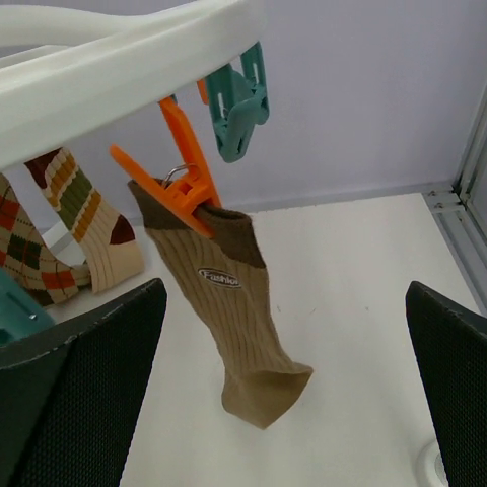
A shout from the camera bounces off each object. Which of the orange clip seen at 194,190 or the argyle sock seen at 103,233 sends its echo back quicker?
The orange clip.
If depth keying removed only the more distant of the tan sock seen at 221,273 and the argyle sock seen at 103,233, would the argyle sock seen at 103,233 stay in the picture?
No.
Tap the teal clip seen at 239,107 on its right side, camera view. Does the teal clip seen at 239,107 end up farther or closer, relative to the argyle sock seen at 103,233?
Closer.
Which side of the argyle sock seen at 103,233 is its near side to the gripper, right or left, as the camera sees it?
Right.
